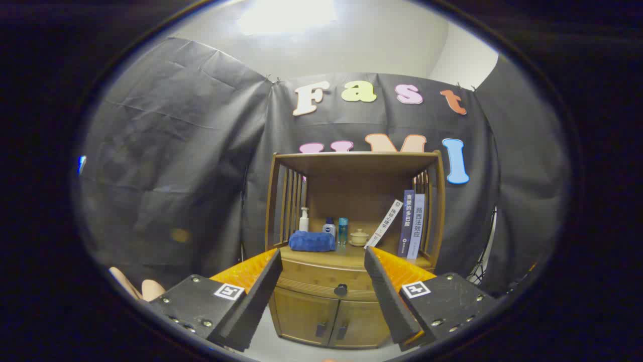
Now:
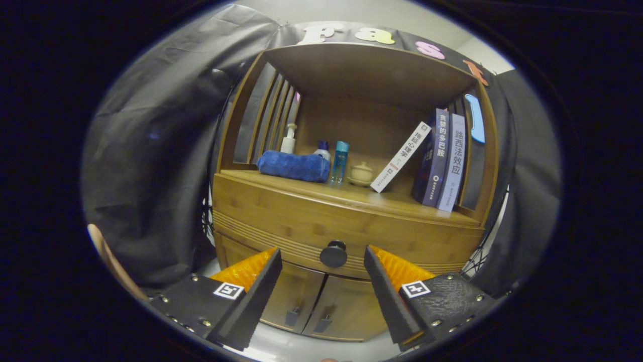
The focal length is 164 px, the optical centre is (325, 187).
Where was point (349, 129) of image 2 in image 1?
[346, 202]
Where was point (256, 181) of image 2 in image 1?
[292, 258]
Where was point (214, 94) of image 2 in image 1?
[234, 175]
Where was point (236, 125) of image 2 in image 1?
[272, 219]
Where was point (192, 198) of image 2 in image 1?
[231, 259]
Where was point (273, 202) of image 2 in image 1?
[307, 269]
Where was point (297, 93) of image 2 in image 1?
[304, 177]
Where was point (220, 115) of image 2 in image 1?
[242, 192]
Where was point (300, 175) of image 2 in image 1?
[318, 249]
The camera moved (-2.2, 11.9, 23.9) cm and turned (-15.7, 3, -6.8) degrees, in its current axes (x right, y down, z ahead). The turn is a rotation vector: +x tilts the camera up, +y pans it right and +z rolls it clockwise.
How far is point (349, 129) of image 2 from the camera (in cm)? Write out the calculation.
Same point in image 1: (346, 202)
Lens distortion: too large to triangulate
Depth ~ 56.1 cm
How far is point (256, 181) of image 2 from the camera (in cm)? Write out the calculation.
Same point in image 1: (292, 258)
Lens distortion: too large to triangulate
Depth ~ 27.5 cm
